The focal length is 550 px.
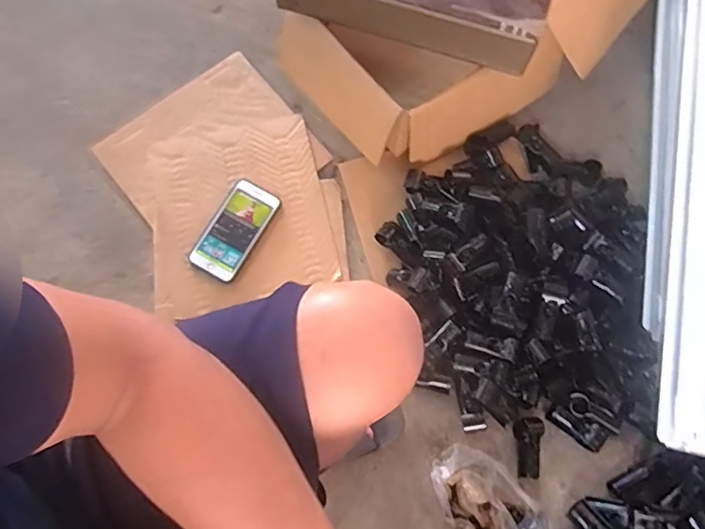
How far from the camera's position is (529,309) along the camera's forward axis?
770 millimetres

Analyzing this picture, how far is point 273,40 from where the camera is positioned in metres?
0.960

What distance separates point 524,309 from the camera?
0.769 metres

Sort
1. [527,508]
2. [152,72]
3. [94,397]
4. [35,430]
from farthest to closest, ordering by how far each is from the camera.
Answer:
[152,72]
[527,508]
[94,397]
[35,430]

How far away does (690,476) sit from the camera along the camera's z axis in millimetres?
752

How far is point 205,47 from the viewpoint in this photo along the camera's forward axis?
966mm

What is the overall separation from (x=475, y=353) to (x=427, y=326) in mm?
83

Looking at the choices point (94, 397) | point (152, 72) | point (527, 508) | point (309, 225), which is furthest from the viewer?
point (152, 72)

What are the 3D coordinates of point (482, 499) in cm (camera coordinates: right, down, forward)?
(17.7, 31.9, 74.5)

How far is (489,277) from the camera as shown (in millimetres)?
795

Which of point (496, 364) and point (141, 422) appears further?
point (496, 364)

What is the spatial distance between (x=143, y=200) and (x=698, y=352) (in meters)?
0.810

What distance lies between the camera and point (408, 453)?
77.6 cm

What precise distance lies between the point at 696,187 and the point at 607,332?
0.222m

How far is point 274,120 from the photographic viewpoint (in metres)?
0.911

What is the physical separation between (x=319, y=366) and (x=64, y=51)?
2.974ft

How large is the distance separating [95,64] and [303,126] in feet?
1.311

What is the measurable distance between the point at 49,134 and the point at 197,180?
0.911 feet

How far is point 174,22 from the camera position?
0.980 m

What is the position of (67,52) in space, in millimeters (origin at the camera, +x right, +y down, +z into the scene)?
(-511, -379, 983)

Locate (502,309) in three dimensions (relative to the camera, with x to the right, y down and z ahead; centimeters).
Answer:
(21.0, 6.2, 76.3)

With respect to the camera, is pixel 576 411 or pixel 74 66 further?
pixel 74 66

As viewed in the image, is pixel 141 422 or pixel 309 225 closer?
pixel 141 422
